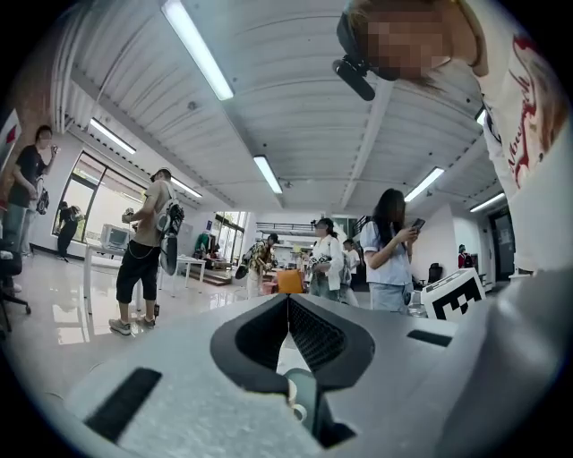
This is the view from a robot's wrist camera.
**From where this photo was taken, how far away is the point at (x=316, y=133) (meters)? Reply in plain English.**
Estimated at 1.85m.

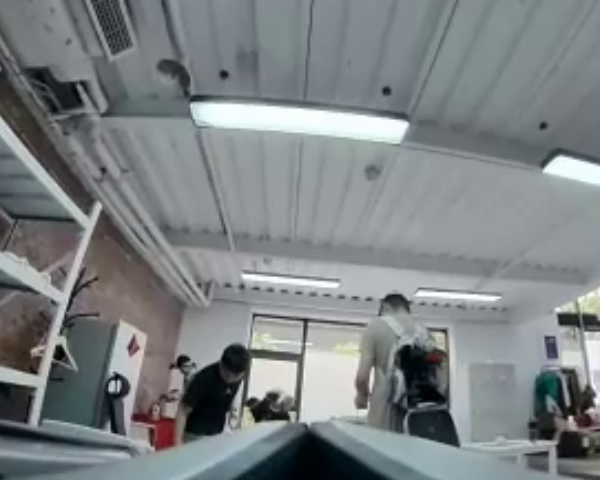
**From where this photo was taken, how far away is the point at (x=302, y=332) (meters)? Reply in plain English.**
Estimated at 5.35m.

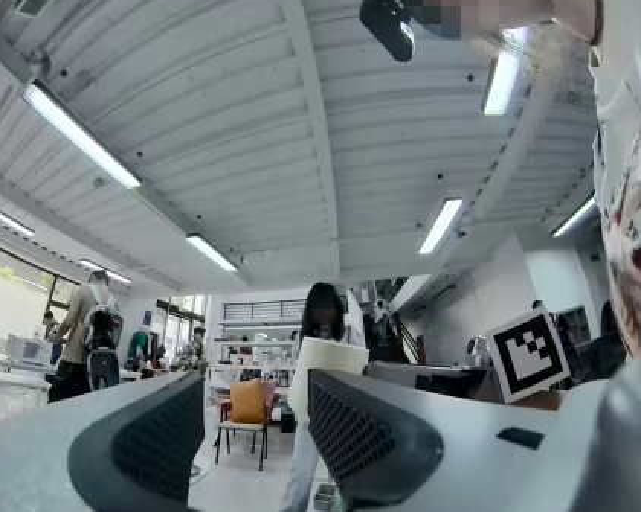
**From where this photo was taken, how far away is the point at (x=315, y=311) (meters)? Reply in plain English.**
Estimated at 1.51m.

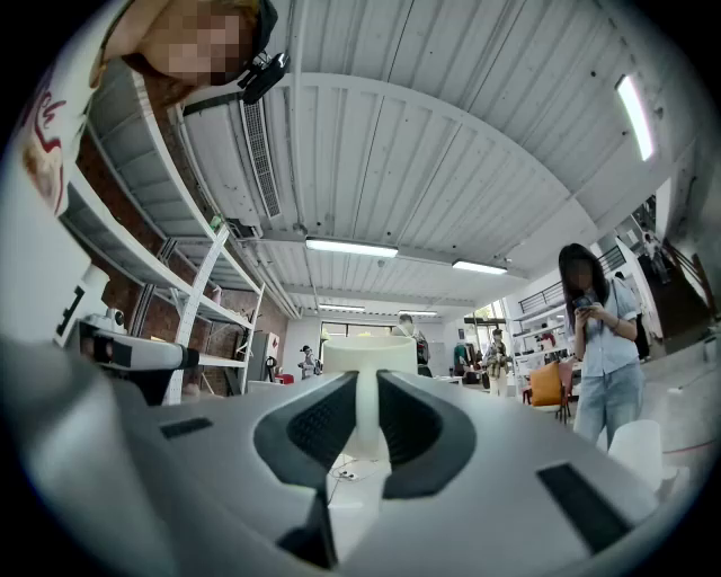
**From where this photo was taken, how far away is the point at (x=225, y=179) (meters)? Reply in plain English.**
Estimated at 1.26m.

